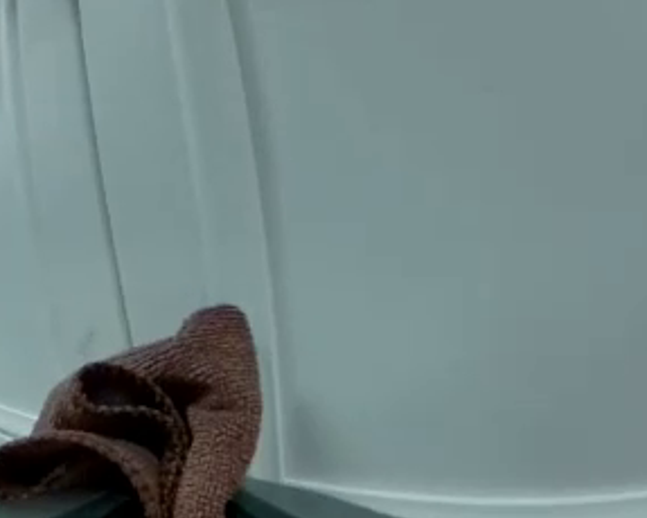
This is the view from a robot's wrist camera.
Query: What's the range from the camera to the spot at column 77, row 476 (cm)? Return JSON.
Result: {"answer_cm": 6.2}
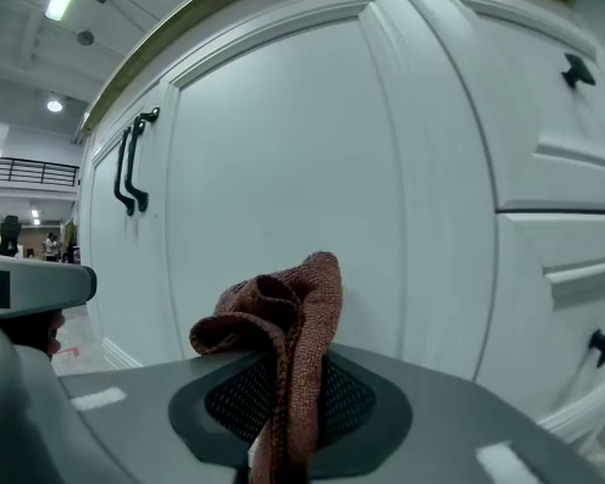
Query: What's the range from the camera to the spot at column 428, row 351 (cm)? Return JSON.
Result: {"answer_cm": 8.2}
